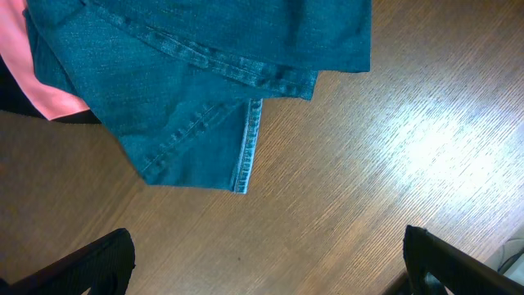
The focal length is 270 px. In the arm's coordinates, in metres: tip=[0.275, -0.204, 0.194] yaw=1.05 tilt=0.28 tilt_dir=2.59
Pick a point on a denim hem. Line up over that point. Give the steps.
Denim hem: at (246, 159)
Spot straight below the gripper: (258, 151)
Gap right in the picture ≈ -0.014 m
Gap up in the picture ≈ -0.007 m
Picture right, in the arm's axes = (cos(yaw), sin(yaw)) = (cos(1.05), sin(1.05)) = (0.498, 0.867)
Picture up, in the arm's axes = (-sin(yaw), cos(yaw)) = (-0.867, 0.498)
Move = gap right × picture right + gap up × picture up = -0.014 × (0.498, 0.867) + (-0.007) × (-0.867, 0.498) = (-0.001, -0.016) m
Goal = tip + move = (0.275, -0.204) + (-0.001, -0.016) = (0.274, -0.220) m
Distance to move = √((-0.001)² + (-0.016)²) = 0.016 m
Already lined up (within 0.02 m)? 0.016 < 0.02, so yes
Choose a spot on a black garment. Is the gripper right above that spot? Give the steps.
Black garment: at (15, 103)
Spot straight below the gripper: (258, 151)
Gap right in the picture ≈ -0.220 m
Gap up in the picture ≈ 0.051 m
Picture right, in the arm's axes = (cos(yaw), sin(yaw)) = (cos(1.05), sin(1.05)) = (0.498, 0.867)
Picture up, in the arm's axes = (-sin(yaw), cos(yaw)) = (-0.867, 0.498)
Move = gap right × picture right + gap up × picture up = -0.220 × (0.498, 0.867) + 0.051 × (-0.867, 0.498) = (-0.154, -0.165) m
Goal = tip + move = (0.275, -0.204) + (-0.154, -0.165) = (0.121, -0.369) m
Distance to move = √((-0.154)² + (-0.165)²) = 0.226 m
Lined up (within 0.02 m)? 0.226 ≥ 0.02, so no
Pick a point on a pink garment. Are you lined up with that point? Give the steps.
Pink garment: at (53, 102)
Spot straight below the gripper: (258, 151)
Gap right in the picture ≈ -0.183 m
Gap up in the picture ≈ 0.053 m
Picture right, in the arm's axes = (cos(yaw), sin(yaw)) = (cos(1.05), sin(1.05)) = (0.498, 0.867)
Picture up, in the arm's axes = (-sin(yaw), cos(yaw)) = (-0.867, 0.498)
Move = gap right × picture right + gap up × picture up = -0.183 × (0.498, 0.867) + 0.053 × (-0.867, 0.498) = (-0.137, -0.132) m
Goal = tip + move = (0.275, -0.204) + (-0.137, -0.132) = (0.138, -0.336) m
Distance to move = √((-0.137)² + (-0.132)²) = 0.190 m
Lined up (within 0.02 m)? 0.190 ≥ 0.02, so no
